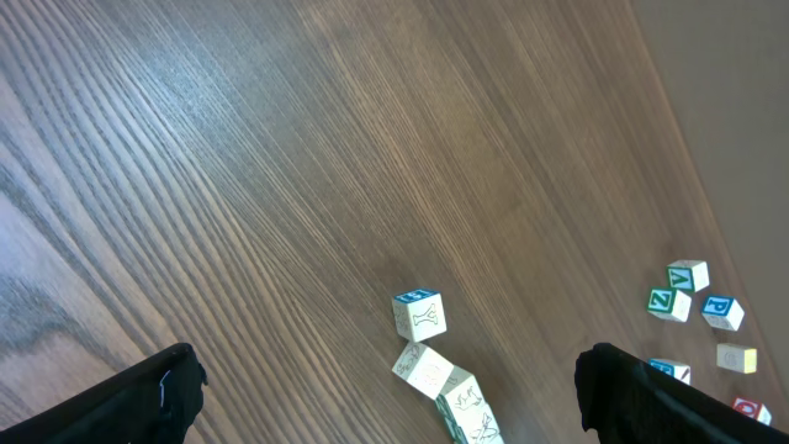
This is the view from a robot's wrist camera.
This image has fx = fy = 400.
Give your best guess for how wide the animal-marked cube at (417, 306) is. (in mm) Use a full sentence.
The real-world width of the animal-marked cube at (417, 306) is close to 38 mm.
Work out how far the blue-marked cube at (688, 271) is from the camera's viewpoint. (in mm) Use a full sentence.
The blue-marked cube at (688, 271) has a depth from the camera of 461 mm.
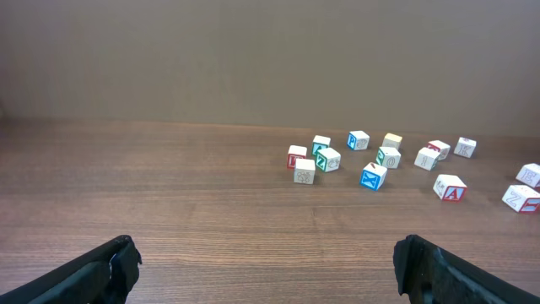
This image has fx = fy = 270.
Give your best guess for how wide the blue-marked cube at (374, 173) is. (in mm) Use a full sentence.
The real-world width of the blue-marked cube at (374, 173) is close to 35 mm.
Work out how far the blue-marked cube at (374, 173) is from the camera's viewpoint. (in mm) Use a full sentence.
The blue-marked cube at (374, 173) has a depth from the camera of 428 mm.
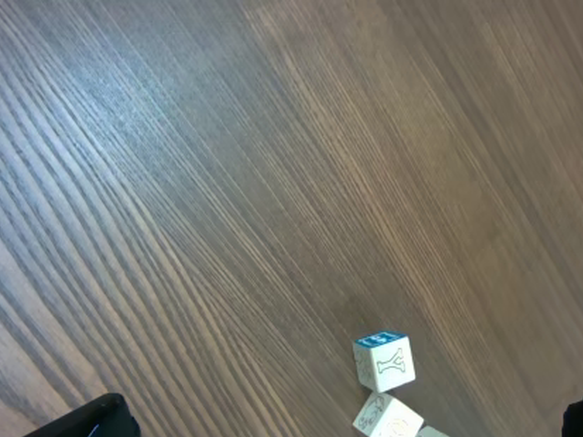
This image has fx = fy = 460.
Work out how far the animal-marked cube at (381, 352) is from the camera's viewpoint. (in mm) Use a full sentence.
The animal-marked cube at (381, 352) has a depth from the camera of 297 mm.
